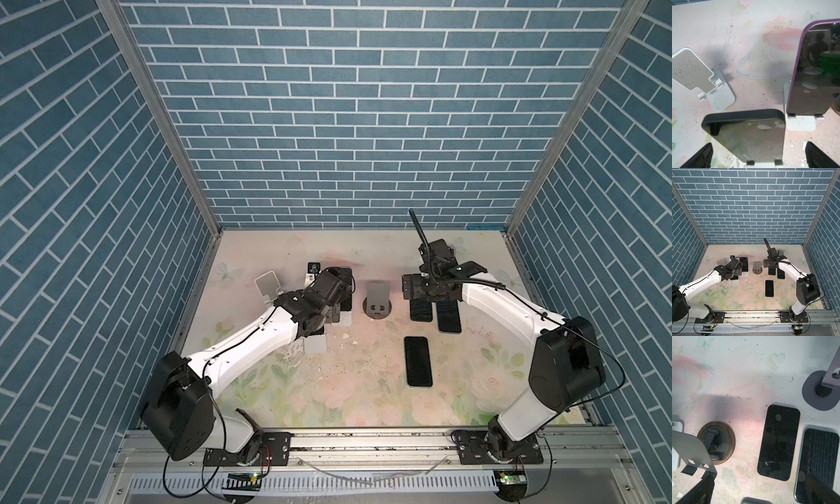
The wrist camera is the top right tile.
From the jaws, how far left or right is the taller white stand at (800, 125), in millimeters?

Right: 95 millimeters

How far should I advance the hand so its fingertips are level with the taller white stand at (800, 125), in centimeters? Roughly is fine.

9 centimeters

